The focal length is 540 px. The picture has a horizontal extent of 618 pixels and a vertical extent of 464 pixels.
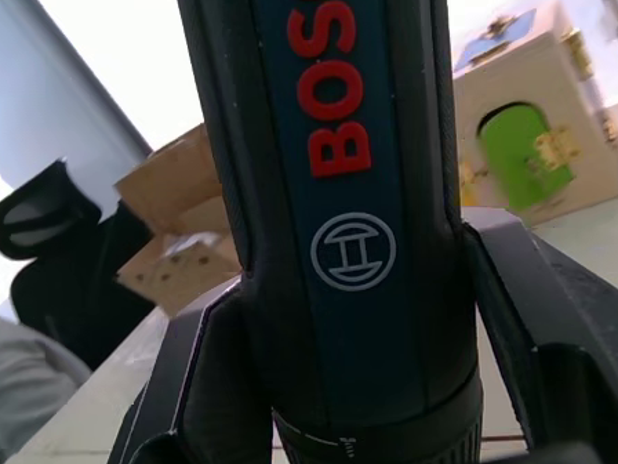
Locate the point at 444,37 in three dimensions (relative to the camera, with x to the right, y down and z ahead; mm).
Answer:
(17, -24, 68)

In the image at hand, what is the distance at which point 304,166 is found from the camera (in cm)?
6.7

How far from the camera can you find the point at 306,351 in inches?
3.10

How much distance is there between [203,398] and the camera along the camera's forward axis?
7.0 cm

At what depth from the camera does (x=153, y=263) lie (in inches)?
24.84

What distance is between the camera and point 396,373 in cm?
7.9

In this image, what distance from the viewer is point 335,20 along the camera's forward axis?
62 millimetres

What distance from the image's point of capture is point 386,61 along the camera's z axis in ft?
0.209

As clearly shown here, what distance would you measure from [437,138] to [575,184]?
1.263 feet

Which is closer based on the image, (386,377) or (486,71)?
(386,377)

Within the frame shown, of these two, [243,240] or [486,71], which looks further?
[486,71]

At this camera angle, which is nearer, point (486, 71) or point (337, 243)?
point (337, 243)

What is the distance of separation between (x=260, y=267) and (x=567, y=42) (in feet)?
1.262

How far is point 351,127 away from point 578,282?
0.035 m

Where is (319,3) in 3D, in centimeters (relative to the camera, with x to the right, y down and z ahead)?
(0.1, -2.6, 6.2)

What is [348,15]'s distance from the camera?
0.062 metres

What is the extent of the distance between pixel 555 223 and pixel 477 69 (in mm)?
137

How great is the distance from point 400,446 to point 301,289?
3.2 cm

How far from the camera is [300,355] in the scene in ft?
0.261

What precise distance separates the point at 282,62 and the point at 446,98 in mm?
22

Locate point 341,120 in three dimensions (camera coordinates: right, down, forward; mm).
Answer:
(4, -13, 65)
